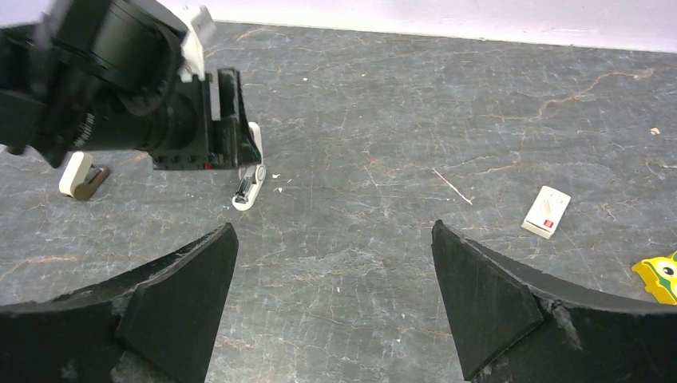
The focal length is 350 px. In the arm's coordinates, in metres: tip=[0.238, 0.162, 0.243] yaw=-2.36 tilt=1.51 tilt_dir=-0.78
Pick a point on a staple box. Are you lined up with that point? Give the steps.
Staple box: at (547, 212)
Where the gripper would land if lowered straight down: (369, 346)
Offset right in the picture ≈ 0.203 m
Offset up in the picture ≈ 0.127 m
Picture right, in the arm's axes = (cos(yaw), sin(yaw)) = (cos(-2.36), sin(-2.36)) = (-0.710, -0.704)
Picture up, in the arm's axes = (-sin(yaw), cos(yaw)) = (0.704, -0.710)
Move = offset right * picture right + offset up * picture up = 0.203 * (-0.710, -0.704) + 0.127 * (0.704, -0.710) = (-0.055, -0.233) m
New position = tip + move = (0.238, 0.162) + (-0.055, -0.233) = (0.183, -0.071) m
Distance to move = sqrt((-0.055)^2 + (-0.233)^2) = 0.239 m
Lined up (within 0.02 m)? 0.239 >= 0.02, so no
